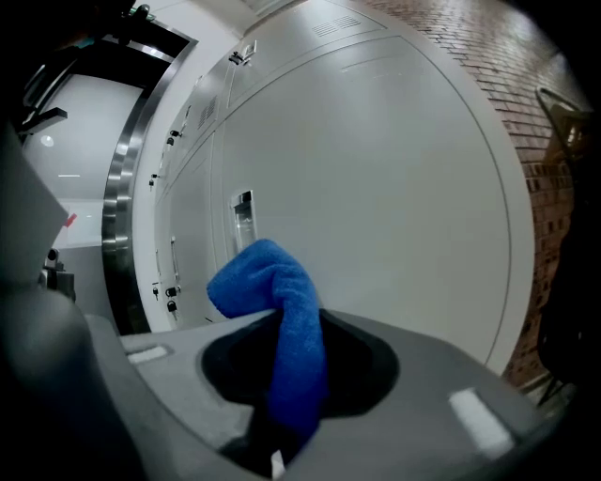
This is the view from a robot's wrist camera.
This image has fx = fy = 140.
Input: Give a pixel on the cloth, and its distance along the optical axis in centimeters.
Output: <273, 281>, 11 cm
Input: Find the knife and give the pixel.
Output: The camera can't see the knife from here.
